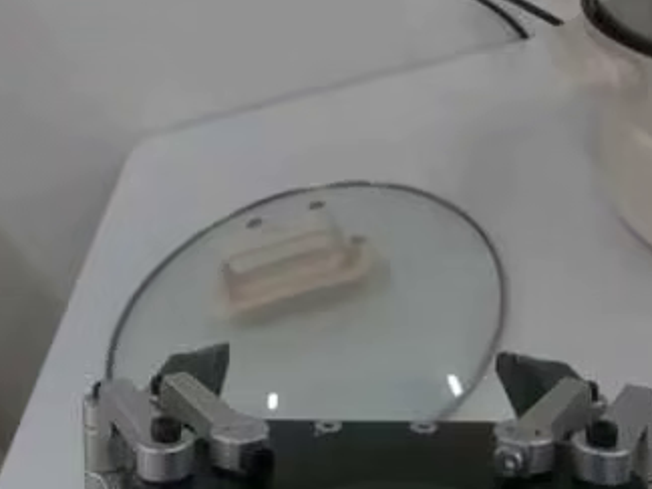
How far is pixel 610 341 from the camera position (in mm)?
389

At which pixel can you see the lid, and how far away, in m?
(310, 296), 0.470 m

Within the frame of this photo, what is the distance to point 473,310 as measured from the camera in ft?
1.399

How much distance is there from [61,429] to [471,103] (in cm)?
44.7

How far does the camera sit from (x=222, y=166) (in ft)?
2.152

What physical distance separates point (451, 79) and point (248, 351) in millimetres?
380

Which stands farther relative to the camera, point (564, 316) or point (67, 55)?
point (67, 55)

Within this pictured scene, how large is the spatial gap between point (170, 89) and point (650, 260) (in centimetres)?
51.4

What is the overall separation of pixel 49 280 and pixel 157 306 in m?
0.437

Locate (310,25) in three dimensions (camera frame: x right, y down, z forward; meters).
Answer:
(-0.016, -0.231, 0.684)

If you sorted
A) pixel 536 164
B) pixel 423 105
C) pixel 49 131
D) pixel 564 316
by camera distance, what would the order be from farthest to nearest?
pixel 49 131, pixel 423 105, pixel 536 164, pixel 564 316

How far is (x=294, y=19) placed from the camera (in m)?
0.679

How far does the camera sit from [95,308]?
53.3 cm

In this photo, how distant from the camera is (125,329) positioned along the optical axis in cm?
49.7

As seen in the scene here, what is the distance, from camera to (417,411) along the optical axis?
0.385 metres

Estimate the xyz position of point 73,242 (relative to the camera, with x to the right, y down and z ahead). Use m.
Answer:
(-0.319, -0.003, 0.839)

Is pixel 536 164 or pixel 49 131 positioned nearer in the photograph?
pixel 536 164

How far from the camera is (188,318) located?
1.590ft
